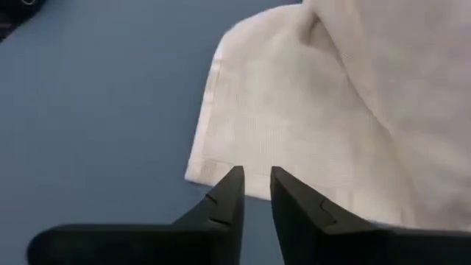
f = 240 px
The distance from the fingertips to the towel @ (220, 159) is 47mm.
